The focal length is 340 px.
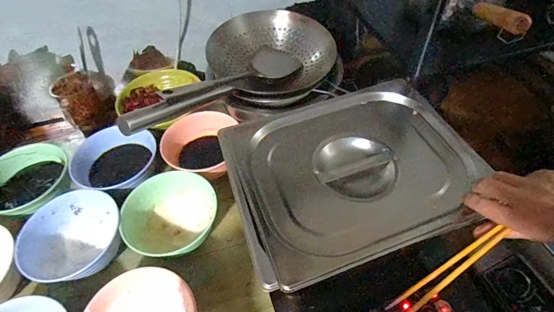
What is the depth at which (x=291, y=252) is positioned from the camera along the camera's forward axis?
1.296 ft

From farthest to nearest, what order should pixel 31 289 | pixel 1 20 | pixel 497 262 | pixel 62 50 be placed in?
1. pixel 62 50
2. pixel 1 20
3. pixel 31 289
4. pixel 497 262

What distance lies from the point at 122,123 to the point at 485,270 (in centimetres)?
55.7

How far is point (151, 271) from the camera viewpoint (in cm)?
51.9

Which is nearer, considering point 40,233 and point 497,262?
point 497,262

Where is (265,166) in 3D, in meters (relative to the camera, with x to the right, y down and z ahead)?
(-0.016, 0.014, 0.475)

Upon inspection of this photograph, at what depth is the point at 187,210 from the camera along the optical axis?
1.995 ft

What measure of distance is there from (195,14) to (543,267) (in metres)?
0.76

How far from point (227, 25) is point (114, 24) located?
0.794 feet

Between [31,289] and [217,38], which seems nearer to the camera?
[31,289]

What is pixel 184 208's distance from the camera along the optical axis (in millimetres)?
614

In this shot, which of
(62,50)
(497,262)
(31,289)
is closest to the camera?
(497,262)

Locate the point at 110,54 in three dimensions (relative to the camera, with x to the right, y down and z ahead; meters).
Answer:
(-0.370, -0.226, 0.754)

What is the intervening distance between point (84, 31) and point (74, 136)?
0.24m

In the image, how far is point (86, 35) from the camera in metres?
0.69

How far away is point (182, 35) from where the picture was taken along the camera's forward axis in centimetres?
74.3

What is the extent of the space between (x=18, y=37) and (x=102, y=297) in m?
0.54

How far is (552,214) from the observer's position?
333 millimetres

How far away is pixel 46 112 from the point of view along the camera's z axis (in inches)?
31.50

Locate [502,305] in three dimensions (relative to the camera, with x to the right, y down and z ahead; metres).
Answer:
(0.321, 0.212, 0.479)

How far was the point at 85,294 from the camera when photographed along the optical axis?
22.71 inches

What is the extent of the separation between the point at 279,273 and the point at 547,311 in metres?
0.37
